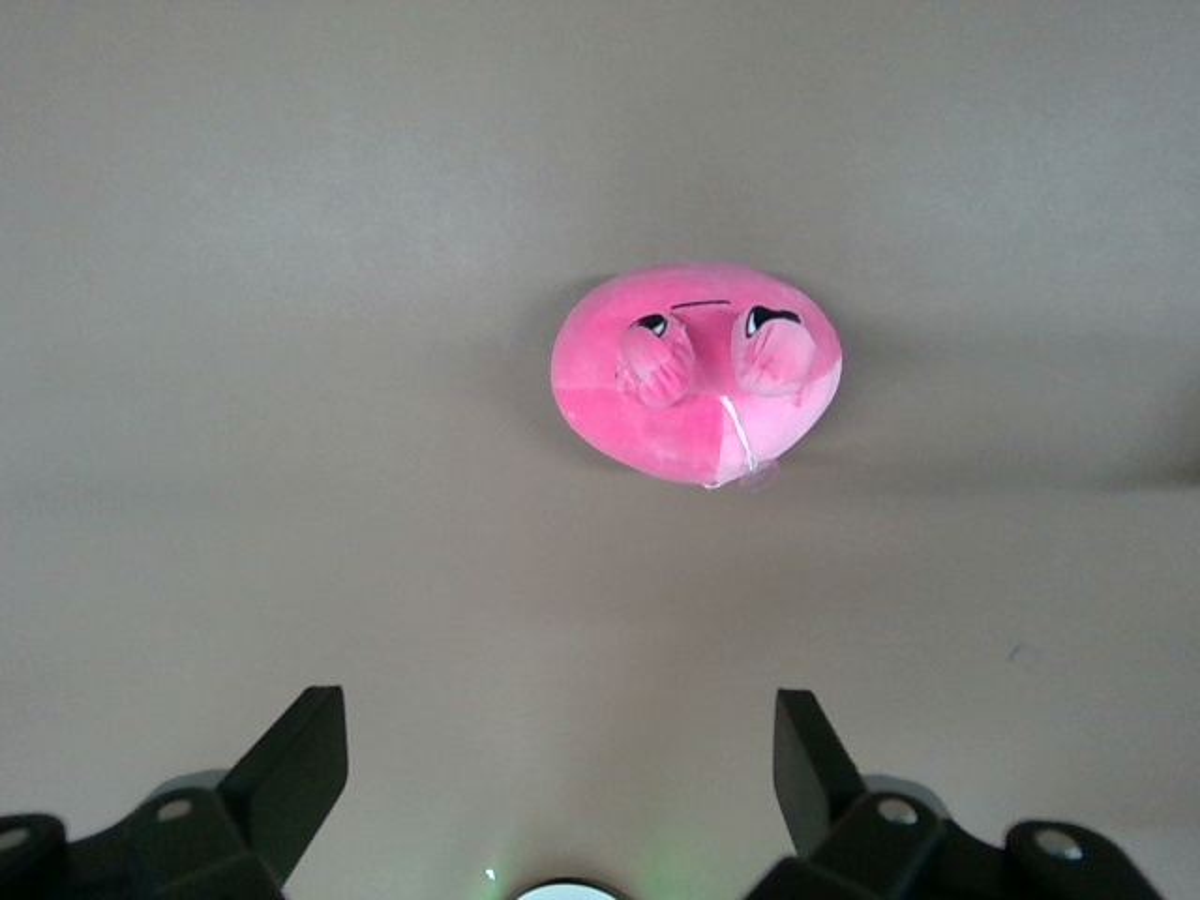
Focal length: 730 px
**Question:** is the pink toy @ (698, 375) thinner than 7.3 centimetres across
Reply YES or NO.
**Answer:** NO

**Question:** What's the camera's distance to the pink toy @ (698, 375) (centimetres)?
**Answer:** 42

